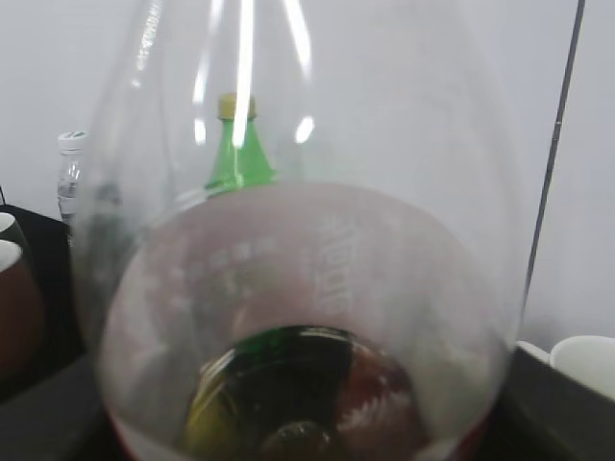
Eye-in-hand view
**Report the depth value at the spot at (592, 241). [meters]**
0.461 m

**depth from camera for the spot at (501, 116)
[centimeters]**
43.5 cm

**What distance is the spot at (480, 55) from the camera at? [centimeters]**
42.1 cm

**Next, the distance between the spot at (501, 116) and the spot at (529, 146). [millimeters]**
40 mm

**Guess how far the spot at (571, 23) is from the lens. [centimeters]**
39.3 cm

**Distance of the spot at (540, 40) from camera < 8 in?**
no

